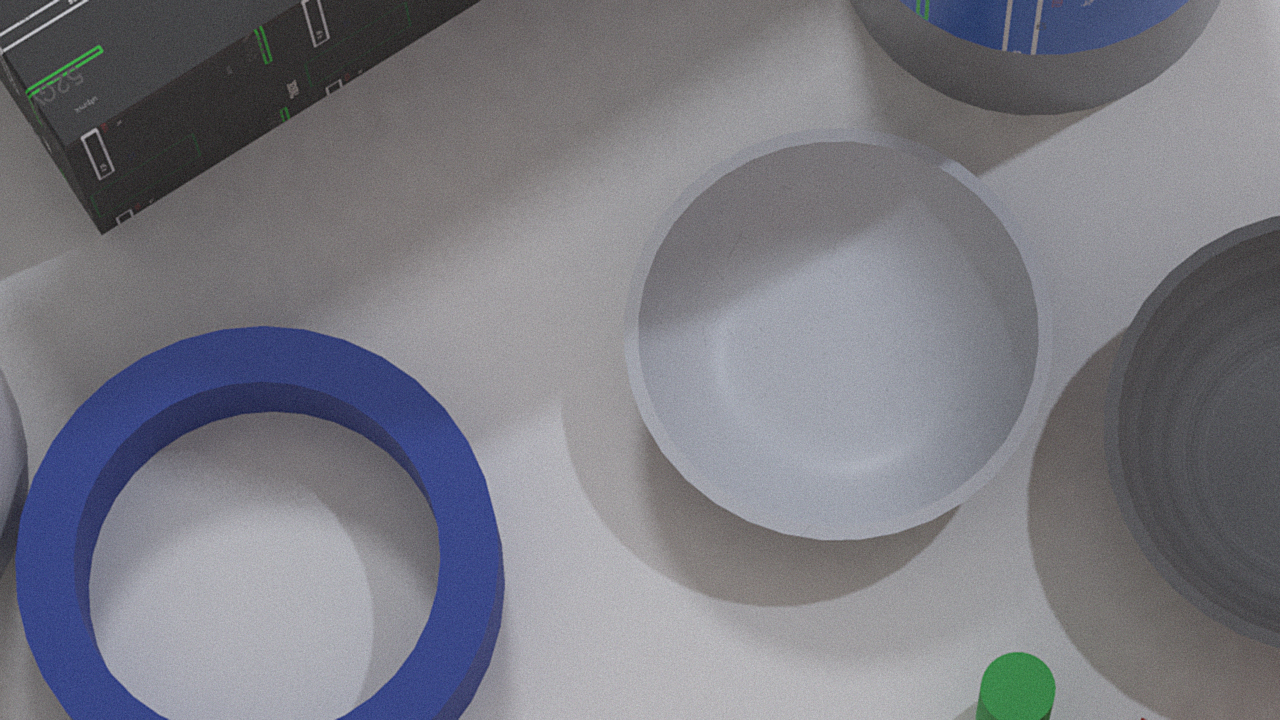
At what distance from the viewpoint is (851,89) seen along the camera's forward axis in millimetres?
1098

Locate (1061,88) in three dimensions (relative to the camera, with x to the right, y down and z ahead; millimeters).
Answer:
(90, -58, 1078)

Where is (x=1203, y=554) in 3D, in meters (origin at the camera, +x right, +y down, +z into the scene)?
(0.117, 0.041, 1.056)

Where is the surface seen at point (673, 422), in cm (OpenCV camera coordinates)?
(0.7, 1.3, 106.1)

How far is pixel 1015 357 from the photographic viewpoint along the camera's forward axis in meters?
1.065

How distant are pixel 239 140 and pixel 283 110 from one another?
1.1 cm

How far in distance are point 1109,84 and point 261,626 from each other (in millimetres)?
214

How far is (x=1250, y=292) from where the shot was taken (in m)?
1.068

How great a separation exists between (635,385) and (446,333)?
0.050 metres

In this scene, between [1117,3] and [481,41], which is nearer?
[1117,3]

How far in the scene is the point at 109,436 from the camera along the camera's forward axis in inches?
41.59

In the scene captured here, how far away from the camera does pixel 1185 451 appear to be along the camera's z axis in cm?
106.7

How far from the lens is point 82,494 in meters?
1.053

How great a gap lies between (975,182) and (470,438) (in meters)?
0.120

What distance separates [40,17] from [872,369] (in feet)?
0.624

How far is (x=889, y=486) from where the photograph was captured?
3.494ft

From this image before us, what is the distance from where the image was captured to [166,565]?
1.073 m

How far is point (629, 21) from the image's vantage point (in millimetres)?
1104

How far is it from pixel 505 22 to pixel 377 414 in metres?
0.101
